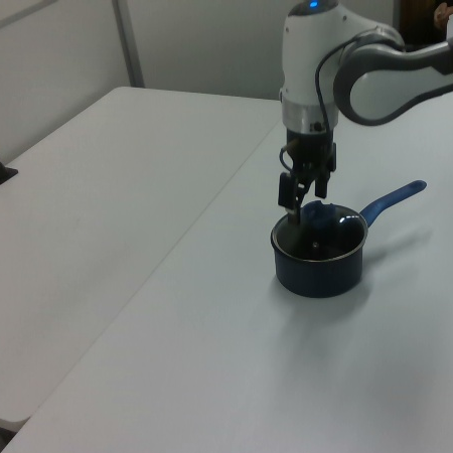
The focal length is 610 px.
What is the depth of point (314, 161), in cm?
95.5
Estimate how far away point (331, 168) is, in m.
1.060
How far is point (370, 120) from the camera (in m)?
0.806
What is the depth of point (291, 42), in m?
0.844
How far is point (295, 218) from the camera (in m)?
1.012
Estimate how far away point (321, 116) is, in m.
0.901
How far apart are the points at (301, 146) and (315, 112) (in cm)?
6.6
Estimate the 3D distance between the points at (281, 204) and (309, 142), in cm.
11.2
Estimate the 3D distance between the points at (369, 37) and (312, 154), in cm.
20.0
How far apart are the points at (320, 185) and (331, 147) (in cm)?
11.7
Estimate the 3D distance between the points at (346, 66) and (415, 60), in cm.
8.5
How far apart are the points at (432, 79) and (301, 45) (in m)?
0.185
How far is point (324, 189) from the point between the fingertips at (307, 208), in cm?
4.8
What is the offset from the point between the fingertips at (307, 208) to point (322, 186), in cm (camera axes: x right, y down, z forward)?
2.7, -3.9, 1.2
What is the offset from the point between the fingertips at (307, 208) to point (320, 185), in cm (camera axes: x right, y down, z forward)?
2.3, -4.1, 1.4
